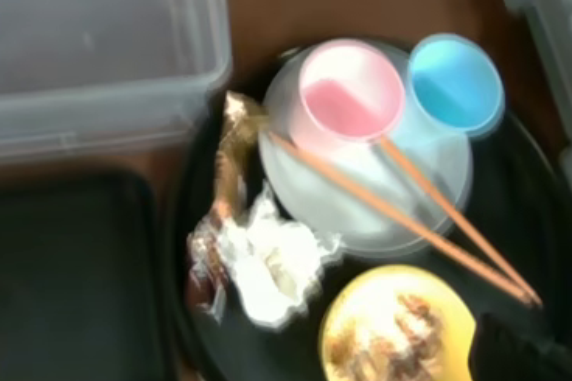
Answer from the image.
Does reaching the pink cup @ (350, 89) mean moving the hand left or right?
right
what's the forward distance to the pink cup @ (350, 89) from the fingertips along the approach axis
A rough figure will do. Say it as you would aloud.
three hundred twelve millimetres
